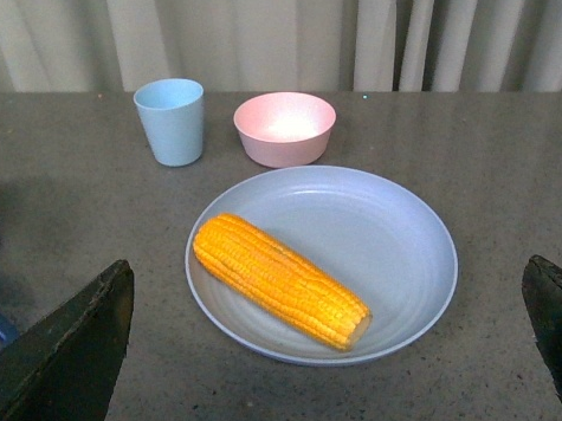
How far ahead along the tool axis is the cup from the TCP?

Around 39.4 centimeters to go.

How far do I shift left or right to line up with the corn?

From here, 1.3 centimeters to the left.

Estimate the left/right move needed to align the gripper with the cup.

Close to 13.7 centimeters to the left.

